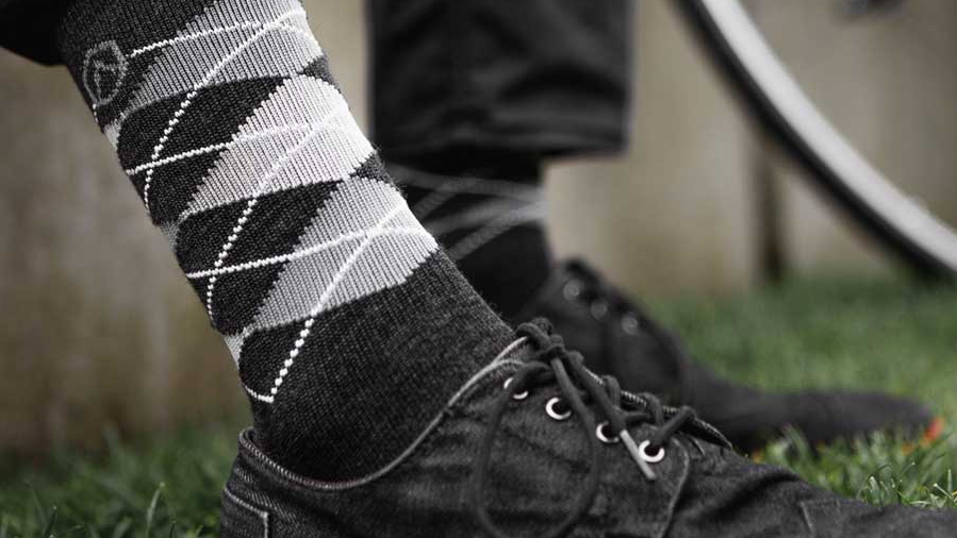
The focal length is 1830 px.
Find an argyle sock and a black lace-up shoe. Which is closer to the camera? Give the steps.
Argyle sock: pixel (271, 194), depth: about 72.5 cm
Black lace-up shoe: pixel (700, 386), depth: about 99.1 cm
Comparison: 72.5 < 99.1
Answer: argyle sock
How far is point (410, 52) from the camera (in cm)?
101.1
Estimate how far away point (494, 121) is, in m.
0.994
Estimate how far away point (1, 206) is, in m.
1.147
